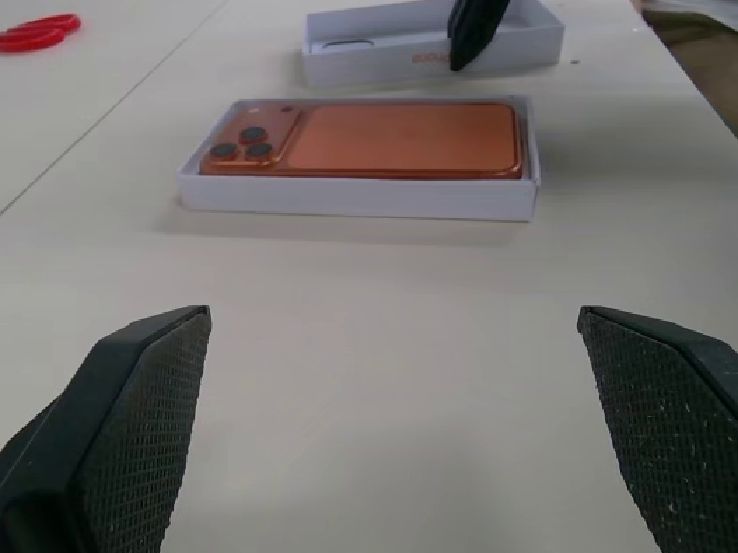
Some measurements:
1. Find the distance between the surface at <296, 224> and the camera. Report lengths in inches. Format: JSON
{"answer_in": 10.4}
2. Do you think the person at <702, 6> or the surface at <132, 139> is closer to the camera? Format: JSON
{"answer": "surface at <132, 139>"}
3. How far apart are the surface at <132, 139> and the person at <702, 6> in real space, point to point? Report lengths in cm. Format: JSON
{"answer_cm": 105.3}
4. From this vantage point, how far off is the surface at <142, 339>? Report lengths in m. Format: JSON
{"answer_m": 0.076}
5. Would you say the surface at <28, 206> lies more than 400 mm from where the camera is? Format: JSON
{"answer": false}
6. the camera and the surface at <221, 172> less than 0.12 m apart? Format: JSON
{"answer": false}
